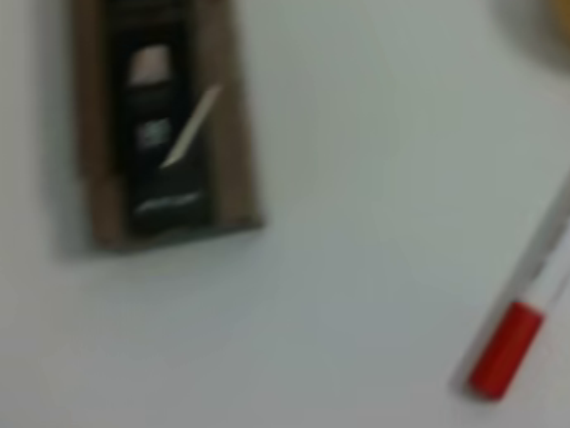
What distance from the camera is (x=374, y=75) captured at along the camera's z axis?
0.416m

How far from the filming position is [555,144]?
0.398 meters

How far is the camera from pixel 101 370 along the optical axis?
0.401m

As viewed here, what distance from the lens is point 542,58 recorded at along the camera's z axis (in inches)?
16.10

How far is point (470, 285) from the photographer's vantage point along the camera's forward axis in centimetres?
38.8

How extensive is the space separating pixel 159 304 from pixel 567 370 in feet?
0.524

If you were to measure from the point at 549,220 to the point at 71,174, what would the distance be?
7.76 inches

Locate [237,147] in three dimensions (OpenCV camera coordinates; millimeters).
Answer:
(-19, -26, 393)

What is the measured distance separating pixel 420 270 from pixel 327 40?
10.7 cm

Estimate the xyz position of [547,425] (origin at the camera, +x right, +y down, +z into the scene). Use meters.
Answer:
(0.097, 0.078, 0.371)

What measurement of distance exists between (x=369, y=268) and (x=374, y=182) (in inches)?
1.39

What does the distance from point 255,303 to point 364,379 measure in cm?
5.2

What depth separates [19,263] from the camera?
1.369 ft

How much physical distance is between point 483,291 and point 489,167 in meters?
0.051

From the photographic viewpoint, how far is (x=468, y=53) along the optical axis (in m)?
0.414

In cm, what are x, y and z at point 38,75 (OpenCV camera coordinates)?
(-10.6, -6.0, 44.1)

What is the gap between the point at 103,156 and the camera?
0.395m

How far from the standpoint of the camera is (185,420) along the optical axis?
0.391 m
